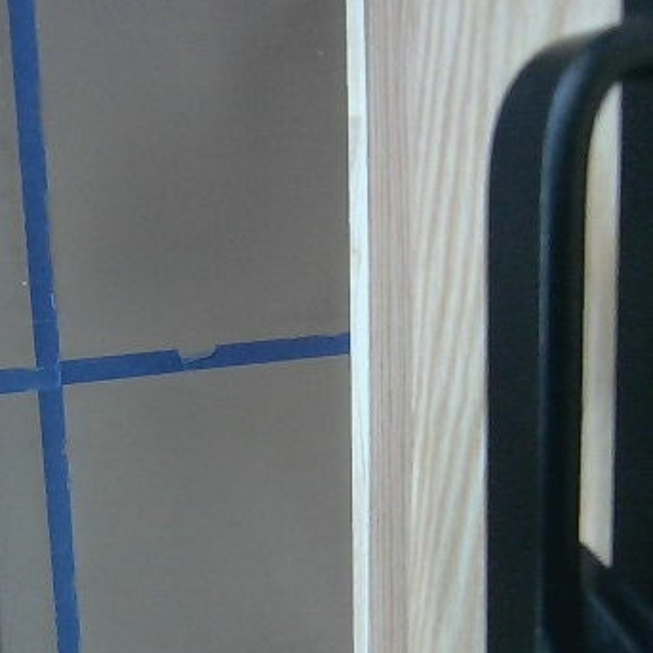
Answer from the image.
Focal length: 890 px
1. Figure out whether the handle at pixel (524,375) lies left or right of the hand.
The handle at pixel (524,375) is positioned to the gripper's right.
